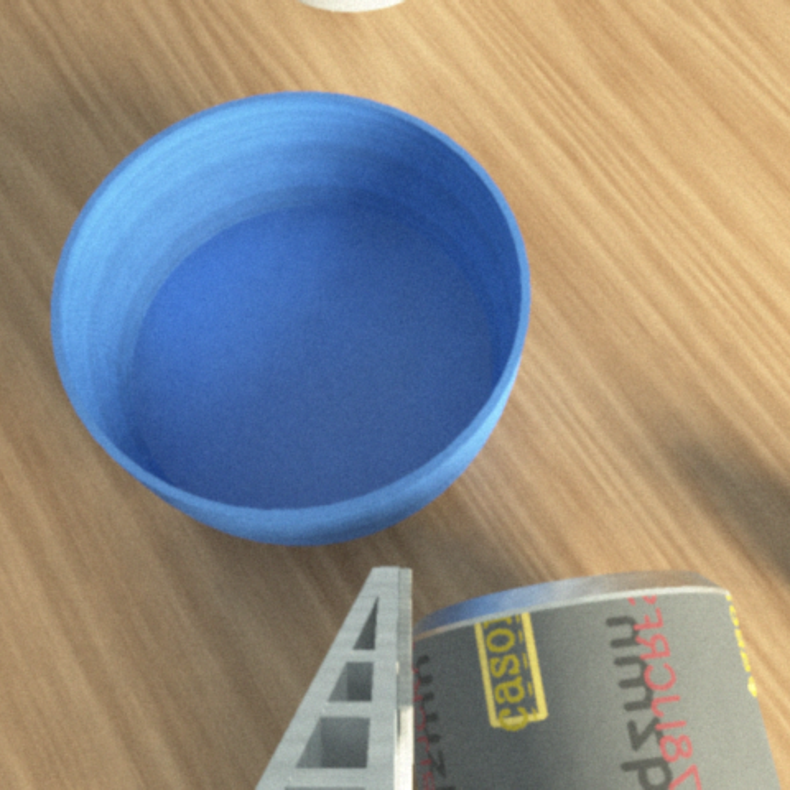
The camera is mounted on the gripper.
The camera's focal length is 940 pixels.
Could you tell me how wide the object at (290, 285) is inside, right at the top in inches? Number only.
3.9

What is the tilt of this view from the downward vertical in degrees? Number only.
22

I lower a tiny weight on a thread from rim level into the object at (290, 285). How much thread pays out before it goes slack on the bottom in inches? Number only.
1.6

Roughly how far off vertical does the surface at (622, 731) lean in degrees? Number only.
87

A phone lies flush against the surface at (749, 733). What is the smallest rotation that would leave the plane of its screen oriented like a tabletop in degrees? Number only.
49

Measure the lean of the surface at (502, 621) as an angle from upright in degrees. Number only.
63

